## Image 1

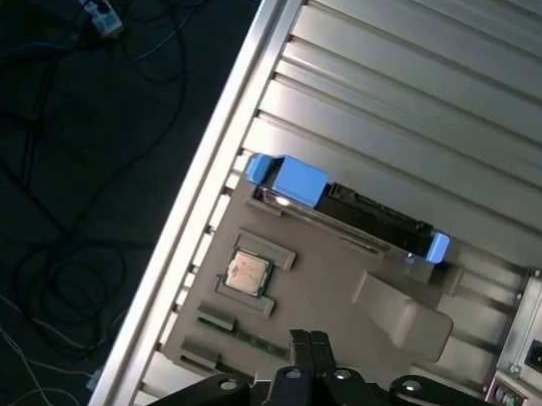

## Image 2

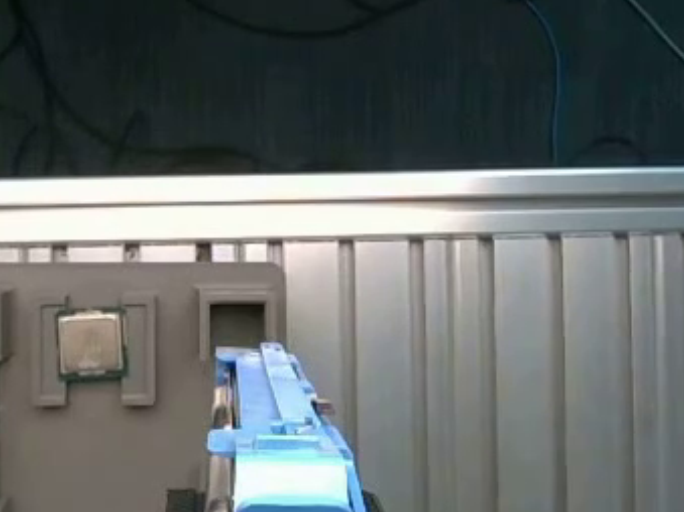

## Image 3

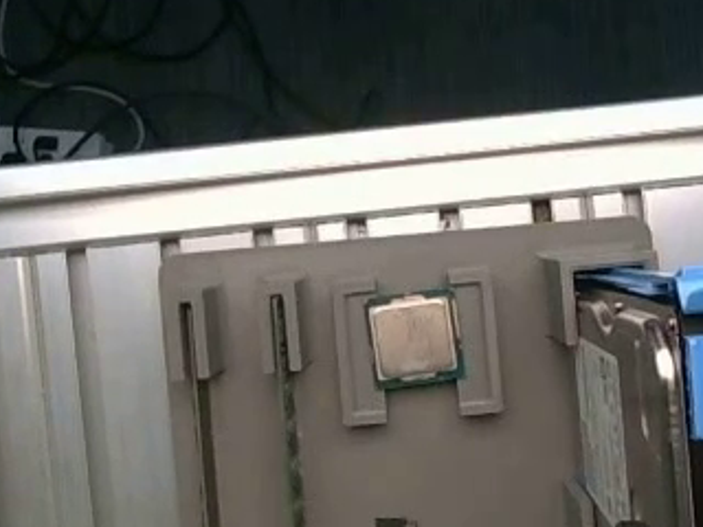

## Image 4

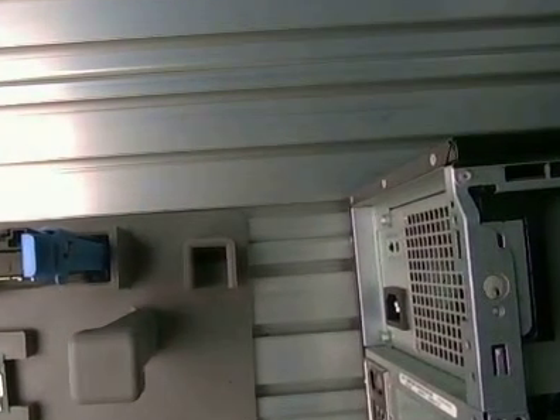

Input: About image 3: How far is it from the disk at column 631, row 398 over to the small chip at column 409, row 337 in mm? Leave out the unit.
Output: 118
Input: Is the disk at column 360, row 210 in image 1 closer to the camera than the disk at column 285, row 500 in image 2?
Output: nope
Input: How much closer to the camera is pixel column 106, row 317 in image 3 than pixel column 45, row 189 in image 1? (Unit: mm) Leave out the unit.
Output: 798
